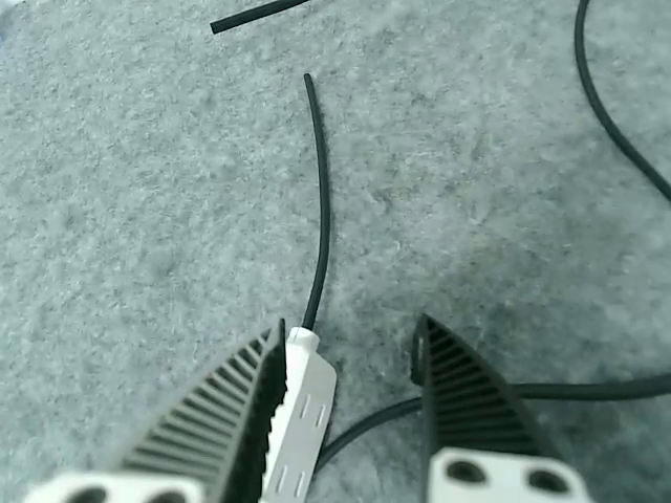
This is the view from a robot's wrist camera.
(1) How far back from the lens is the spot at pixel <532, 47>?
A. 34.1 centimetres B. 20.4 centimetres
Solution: B.
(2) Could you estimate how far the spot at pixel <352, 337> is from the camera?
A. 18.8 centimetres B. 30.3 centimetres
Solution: A.
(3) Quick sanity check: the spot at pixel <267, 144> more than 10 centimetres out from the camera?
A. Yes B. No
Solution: A.
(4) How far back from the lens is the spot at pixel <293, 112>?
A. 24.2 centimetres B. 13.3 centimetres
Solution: A.
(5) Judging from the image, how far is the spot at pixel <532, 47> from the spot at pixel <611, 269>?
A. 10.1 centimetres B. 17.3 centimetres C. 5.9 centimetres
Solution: A.
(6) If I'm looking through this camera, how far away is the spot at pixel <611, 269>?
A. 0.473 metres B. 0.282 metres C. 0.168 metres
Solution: C.
